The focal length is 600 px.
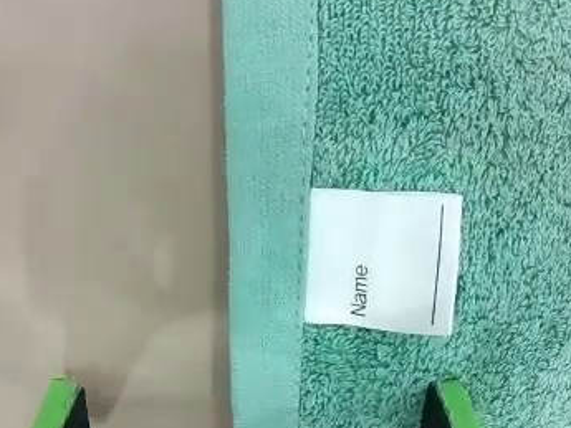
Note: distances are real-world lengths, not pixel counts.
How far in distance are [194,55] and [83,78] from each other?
0.076 ft

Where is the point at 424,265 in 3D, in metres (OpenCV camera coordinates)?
(0.031, 0.011, 0.129)

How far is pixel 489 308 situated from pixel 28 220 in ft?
0.349

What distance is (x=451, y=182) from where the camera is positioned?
123 millimetres

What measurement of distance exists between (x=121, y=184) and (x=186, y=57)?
3.0 cm

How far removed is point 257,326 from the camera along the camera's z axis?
0.133 m

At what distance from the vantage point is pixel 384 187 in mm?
124

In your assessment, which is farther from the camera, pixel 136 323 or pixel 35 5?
pixel 136 323

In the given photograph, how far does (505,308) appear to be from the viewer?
0.437ft

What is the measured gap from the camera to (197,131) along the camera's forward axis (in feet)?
0.392

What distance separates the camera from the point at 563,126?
12.0 centimetres

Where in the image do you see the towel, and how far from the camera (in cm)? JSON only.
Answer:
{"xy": [499, 48], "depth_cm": 11.4}

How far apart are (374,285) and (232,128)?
0.046 metres

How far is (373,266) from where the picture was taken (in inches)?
5.08

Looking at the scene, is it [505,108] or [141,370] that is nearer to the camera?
[505,108]

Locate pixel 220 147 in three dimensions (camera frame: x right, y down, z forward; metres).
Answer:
(-0.013, -0.013, 0.121)

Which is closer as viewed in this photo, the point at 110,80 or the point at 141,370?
the point at 110,80

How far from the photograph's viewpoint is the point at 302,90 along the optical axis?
0.381 ft
